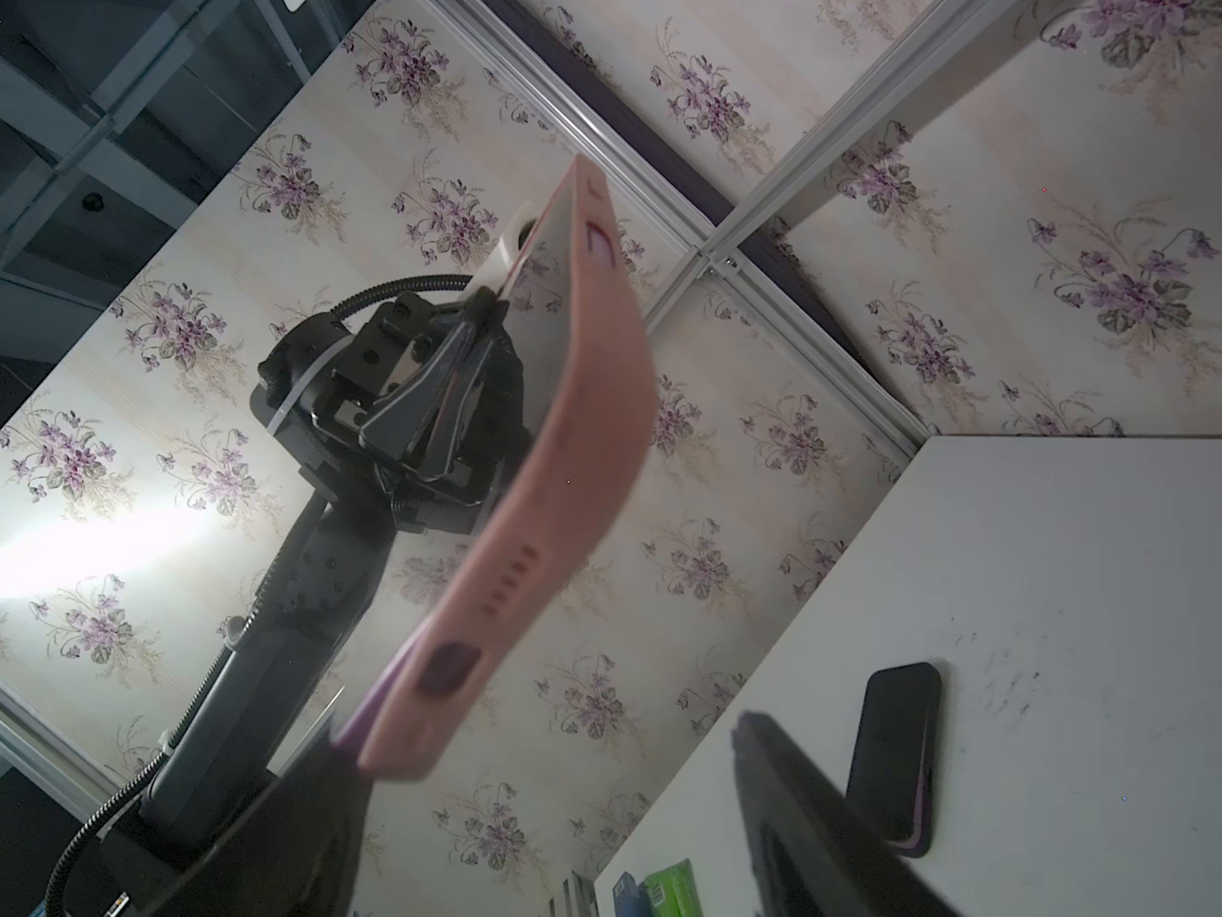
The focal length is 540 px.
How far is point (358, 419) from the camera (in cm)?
26.2
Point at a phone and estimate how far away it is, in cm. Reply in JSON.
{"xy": [887, 778], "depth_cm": 45.0}
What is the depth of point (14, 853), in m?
0.712
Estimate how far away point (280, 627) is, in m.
0.348
